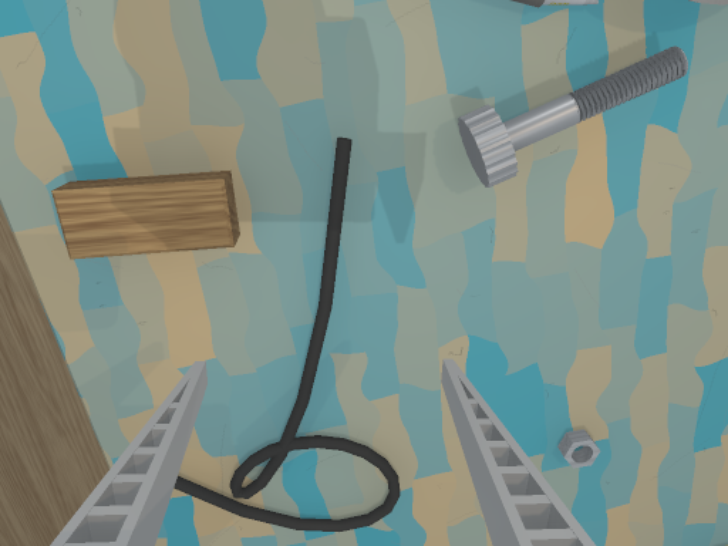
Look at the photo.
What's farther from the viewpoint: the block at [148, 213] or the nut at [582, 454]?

the nut

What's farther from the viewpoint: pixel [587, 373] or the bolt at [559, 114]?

pixel [587, 373]

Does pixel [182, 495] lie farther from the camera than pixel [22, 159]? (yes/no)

yes

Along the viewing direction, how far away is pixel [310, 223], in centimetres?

23.0 cm

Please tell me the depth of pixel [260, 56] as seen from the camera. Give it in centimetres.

20.5 cm

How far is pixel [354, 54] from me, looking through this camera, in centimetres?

20.7 cm

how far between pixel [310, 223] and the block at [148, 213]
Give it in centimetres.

6.3 cm

